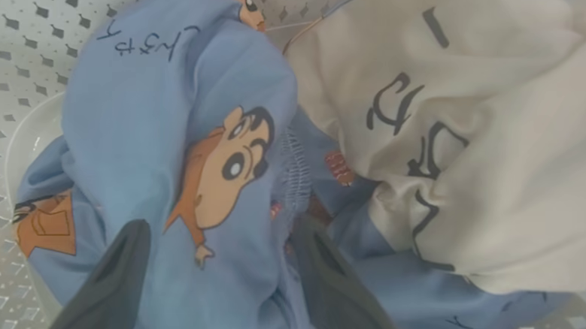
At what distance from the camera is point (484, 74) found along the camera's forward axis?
0.415ft

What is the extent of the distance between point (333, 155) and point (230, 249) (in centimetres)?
8.7

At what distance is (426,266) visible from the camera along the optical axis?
0.14 m

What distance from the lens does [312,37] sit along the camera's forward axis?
7.77 inches

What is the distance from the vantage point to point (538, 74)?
0.403 feet

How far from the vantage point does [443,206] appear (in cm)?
12.7

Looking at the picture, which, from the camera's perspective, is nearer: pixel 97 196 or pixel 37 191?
pixel 97 196

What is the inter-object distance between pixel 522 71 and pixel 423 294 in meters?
0.08

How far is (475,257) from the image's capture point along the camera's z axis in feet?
0.41

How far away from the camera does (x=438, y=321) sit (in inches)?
5.91

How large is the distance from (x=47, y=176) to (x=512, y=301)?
21.4cm

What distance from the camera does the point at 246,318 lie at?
4.11 inches

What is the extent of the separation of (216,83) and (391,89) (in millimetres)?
66

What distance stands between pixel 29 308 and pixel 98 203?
0.251 feet

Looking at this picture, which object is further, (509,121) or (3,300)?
(3,300)

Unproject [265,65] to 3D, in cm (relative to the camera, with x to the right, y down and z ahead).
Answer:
(-1.0, -3.6, 13.9)

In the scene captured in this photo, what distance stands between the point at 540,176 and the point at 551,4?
0.05 m

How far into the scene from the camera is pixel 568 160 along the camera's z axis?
0.398ft

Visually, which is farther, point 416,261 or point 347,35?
point 347,35

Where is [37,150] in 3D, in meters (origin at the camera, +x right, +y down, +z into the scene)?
(-0.136, -0.008, 0.179)

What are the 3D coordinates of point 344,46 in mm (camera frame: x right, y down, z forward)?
(23, -53, 177)
